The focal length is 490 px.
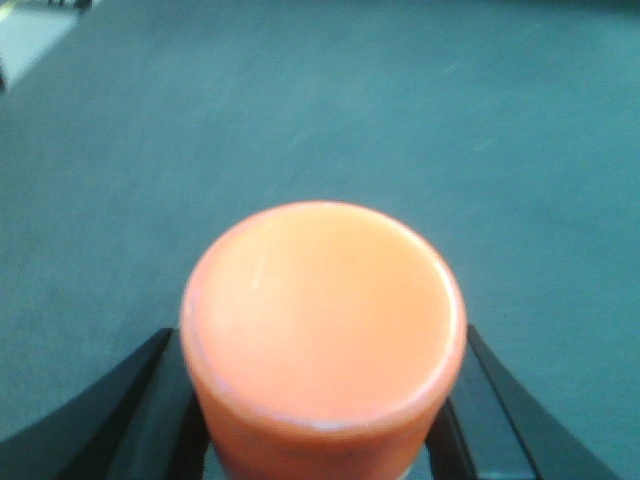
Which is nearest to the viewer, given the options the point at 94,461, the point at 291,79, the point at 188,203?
the point at 94,461

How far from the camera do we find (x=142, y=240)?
0.33 meters

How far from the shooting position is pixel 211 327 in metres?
0.08

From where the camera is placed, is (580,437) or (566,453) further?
(580,437)

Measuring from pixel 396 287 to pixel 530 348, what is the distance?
241mm

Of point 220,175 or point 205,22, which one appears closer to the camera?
point 220,175

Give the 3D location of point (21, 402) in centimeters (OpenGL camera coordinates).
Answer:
(-14.9, -9.4, -25.7)

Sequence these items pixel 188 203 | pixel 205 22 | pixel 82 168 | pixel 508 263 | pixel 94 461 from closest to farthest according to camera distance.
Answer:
1. pixel 94 461
2. pixel 508 263
3. pixel 188 203
4. pixel 82 168
5. pixel 205 22

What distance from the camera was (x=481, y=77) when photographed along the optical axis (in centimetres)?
49.0

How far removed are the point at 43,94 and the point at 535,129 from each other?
0.44m

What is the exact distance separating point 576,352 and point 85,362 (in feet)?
0.90

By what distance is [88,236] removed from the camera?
1.097ft

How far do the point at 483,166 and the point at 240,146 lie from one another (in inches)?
7.71

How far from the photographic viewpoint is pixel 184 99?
1.481ft

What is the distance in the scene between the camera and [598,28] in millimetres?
568

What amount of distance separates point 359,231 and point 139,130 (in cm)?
36.8

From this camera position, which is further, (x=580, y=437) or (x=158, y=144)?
(x=158, y=144)

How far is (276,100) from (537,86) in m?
0.25

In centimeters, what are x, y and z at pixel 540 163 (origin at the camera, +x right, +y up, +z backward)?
(18.4, 4.6, -40.0)

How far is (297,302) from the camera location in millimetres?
82

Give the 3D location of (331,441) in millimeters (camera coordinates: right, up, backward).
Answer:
(3, -30, -68)

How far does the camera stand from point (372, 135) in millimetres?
421

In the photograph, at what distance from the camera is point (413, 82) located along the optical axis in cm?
48.0
